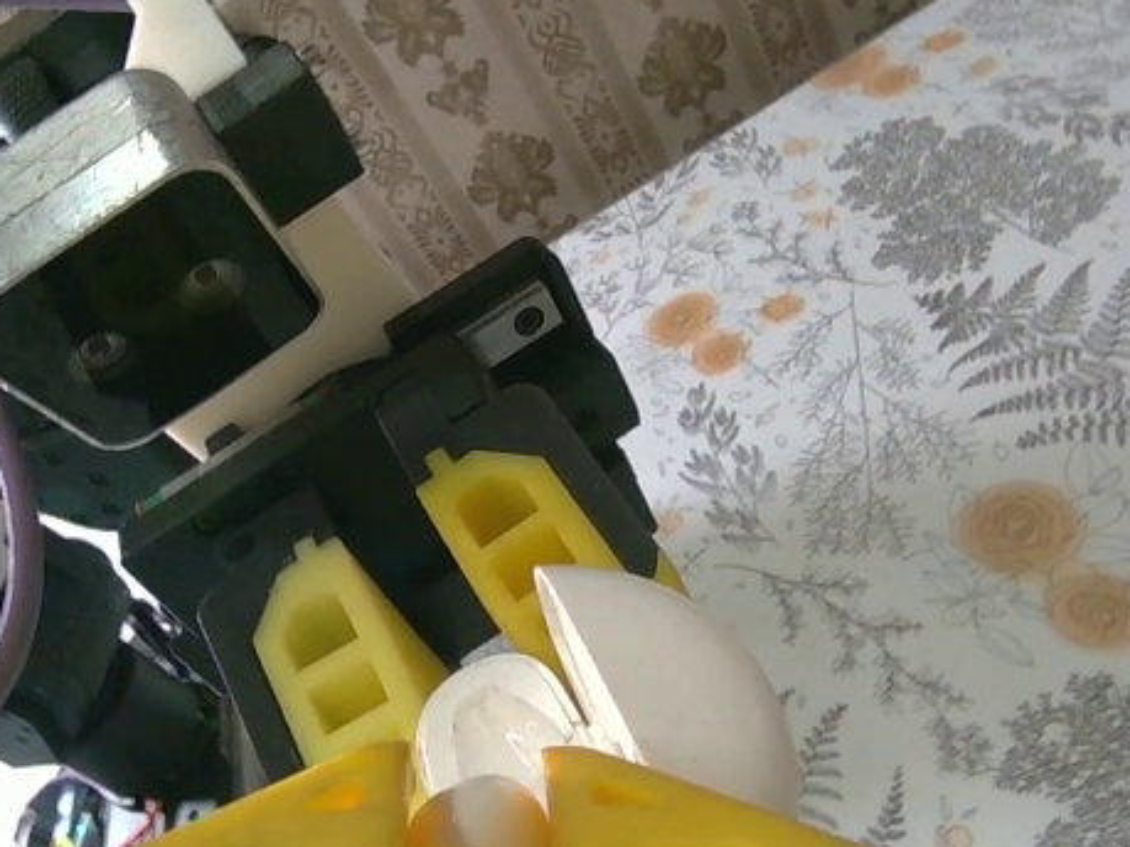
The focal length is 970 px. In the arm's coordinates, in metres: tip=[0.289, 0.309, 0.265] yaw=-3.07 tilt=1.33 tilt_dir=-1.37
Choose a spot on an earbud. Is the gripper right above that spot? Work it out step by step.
Earbud: pixel (478, 835)
Going straight down, the gripper lands at: (479, 794)
Gap right in the image ≈ 0.002 m
Gap up in the image ≈ -0.006 m
Image right, in the arm's axes = (cos(yaw), sin(yaw)) = (cos(-3.07), sin(-3.07)) = (-0.997, -0.072)
Image up, in the arm's axes = (-sin(yaw), cos(yaw)) = (0.072, -0.997)
Move = gap right × image right + gap up × image up = 0.002 × (-0.997, -0.072) + (-0.006) × (0.072, -0.997) = (-0.002, 0.006) m
New position = tip + move = (0.289, 0.309) + (-0.002, 0.006) = (0.287, 0.315) m
Length of the move = √((-0.002)² + 0.006²) = 0.006 m
Lined up (within 0.02 m)? 0.006 < 0.02, so yes
